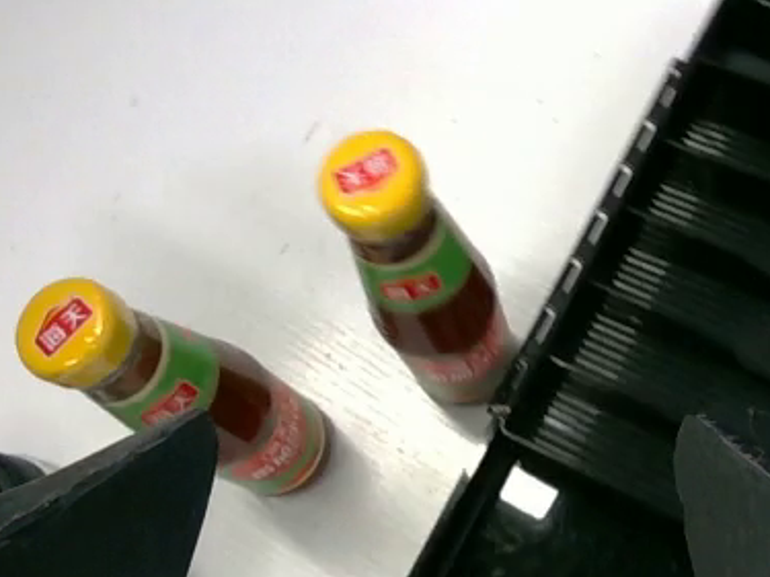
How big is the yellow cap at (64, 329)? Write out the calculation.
Physical size ≈ 3.3 cm
Edges: (24, 309), (125, 359)
Size in pixels = √((125 − 24)² + (359 − 309)²) = 113 px
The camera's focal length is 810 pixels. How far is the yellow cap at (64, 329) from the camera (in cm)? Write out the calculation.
Distance = focal length × physical size ÷ size in pixels = 810 × 3.3 ÷ 113 = 23.7 cm
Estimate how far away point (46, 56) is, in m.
0.52
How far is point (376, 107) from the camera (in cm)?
46.8
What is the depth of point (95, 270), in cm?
46.3
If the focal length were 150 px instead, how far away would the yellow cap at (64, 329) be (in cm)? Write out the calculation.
Distance = focal length × physical size ÷ size in pixels = 150 × 3.3 ÷ 113 = 4.4 cm
